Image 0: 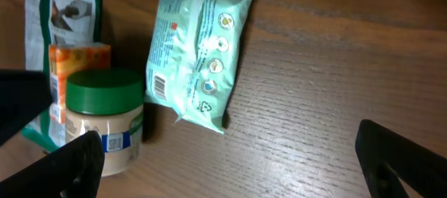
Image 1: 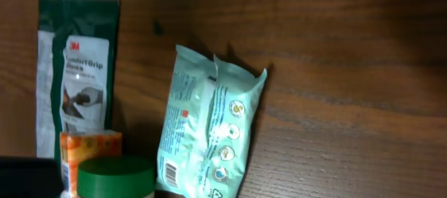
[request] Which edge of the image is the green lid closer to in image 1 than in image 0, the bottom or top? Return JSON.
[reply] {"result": "bottom"}
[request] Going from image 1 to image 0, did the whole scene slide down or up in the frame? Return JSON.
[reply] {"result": "up"}
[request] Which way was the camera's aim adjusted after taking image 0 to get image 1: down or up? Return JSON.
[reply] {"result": "up"}
